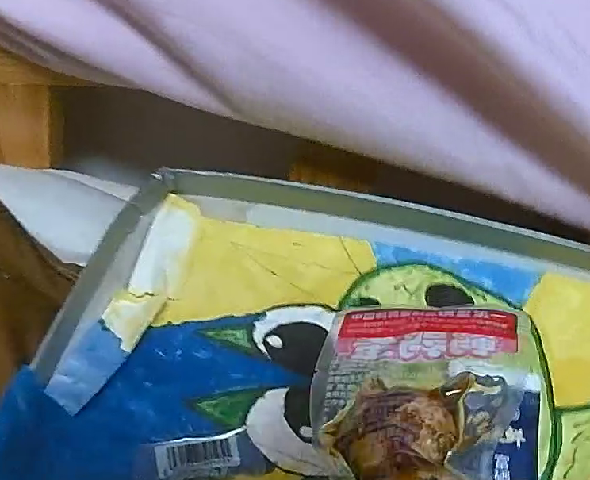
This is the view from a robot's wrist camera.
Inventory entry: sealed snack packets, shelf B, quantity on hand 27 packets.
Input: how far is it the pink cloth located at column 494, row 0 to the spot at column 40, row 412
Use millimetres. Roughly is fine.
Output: ~245 millimeters
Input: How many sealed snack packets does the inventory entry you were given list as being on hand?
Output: The entry lists 27 sealed snack packets on hand.
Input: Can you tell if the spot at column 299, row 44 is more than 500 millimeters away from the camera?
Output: no
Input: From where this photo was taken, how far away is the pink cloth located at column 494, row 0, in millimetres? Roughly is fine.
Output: ~226 millimeters
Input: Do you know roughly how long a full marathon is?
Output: About 42 kilometres
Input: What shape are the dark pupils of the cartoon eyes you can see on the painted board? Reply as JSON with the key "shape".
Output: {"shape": "rounded"}
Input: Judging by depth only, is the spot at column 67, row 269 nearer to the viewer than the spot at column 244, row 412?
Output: no
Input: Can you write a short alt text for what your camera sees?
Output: A clear food packet with brown contents lies on a brightly painted cartoon board beneath a draped pale pink cloth.
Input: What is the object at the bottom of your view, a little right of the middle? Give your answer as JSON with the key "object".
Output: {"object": "clear plastic food packet with a red label"}
